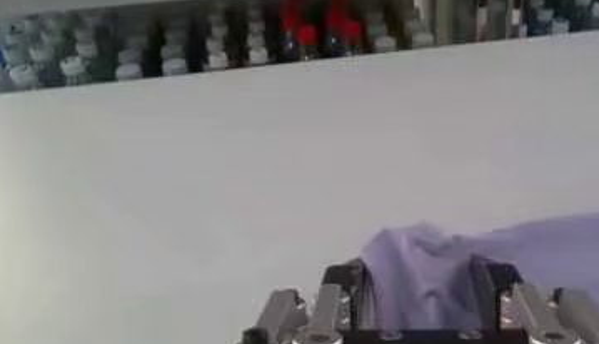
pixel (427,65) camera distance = 39 centimetres
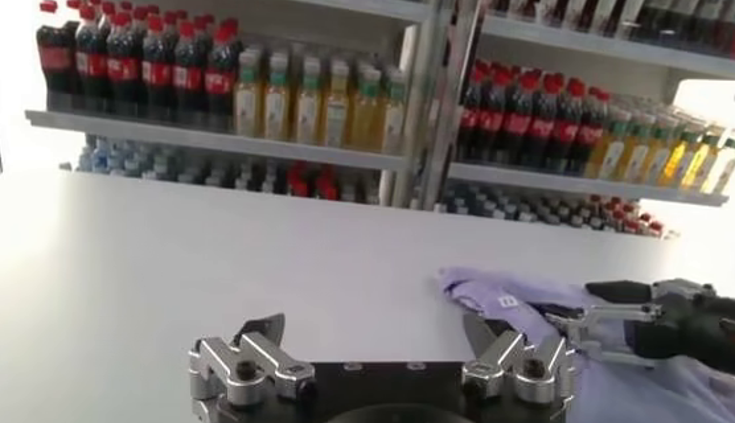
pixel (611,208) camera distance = 141 centimetres
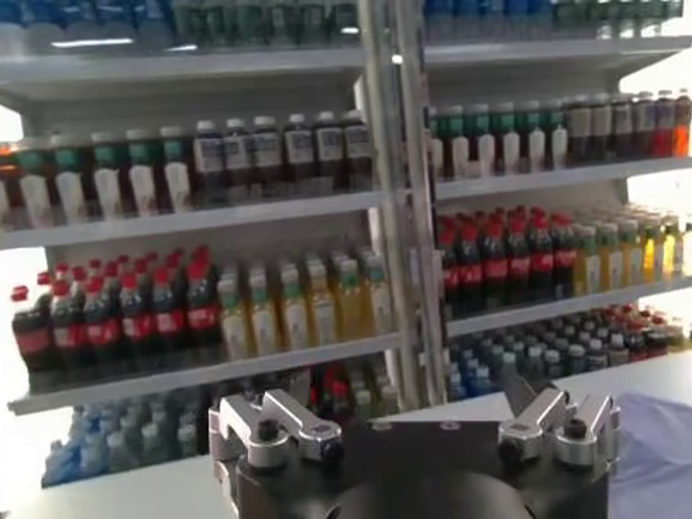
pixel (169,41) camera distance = 111 centimetres
